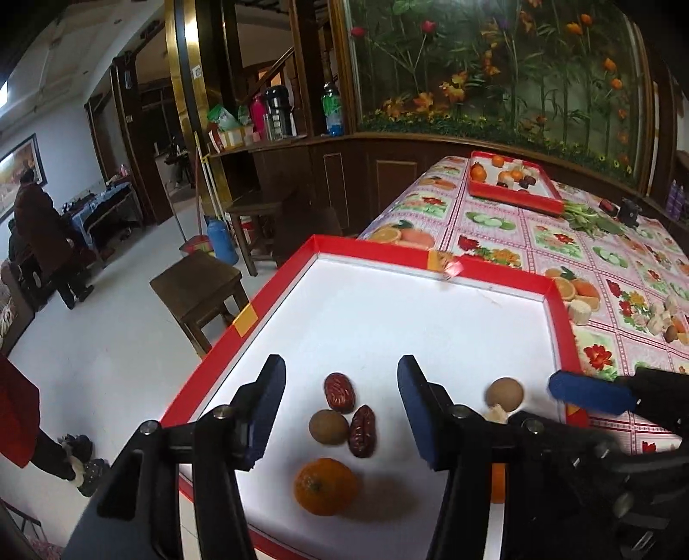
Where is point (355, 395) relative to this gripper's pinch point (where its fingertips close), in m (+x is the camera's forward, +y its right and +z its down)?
(0.028, 0.009, 0.030)

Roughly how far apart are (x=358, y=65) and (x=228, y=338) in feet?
4.97

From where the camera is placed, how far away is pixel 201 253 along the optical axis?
3.117ft

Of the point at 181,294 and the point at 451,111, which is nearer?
the point at 181,294

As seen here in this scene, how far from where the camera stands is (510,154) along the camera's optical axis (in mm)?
960

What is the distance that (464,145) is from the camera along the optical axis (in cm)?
104.8

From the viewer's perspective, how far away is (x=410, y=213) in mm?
367

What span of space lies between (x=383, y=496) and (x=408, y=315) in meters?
0.14

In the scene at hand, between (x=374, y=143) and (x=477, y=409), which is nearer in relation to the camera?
(x=477, y=409)

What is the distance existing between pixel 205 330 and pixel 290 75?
1592 mm

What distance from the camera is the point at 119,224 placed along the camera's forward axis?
8.776ft

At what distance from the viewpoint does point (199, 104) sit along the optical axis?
1325 millimetres

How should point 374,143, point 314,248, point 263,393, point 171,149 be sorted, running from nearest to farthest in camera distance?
1. point 263,393
2. point 314,248
3. point 374,143
4. point 171,149

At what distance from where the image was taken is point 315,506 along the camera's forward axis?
96 mm

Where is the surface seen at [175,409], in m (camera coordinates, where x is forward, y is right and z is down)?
(0.142, -0.113, 0.080)

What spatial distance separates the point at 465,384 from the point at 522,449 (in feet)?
0.37

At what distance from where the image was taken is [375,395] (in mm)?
165

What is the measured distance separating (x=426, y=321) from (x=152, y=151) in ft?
12.10

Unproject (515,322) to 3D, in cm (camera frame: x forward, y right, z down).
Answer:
(19.7, 15.3, 2.7)

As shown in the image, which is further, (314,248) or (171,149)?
(171,149)

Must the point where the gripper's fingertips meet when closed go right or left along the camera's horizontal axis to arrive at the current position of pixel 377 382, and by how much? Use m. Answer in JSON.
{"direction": "right", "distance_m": 0.025}

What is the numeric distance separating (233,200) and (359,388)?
197.8 centimetres

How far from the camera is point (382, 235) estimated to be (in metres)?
0.33

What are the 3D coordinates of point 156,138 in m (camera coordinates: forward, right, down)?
(3.359, -3.362, -2.795)

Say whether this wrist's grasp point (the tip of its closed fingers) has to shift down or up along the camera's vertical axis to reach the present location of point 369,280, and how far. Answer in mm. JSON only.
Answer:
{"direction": "up", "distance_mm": 46}

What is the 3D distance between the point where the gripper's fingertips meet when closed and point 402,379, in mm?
35

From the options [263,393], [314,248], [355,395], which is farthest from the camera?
[314,248]
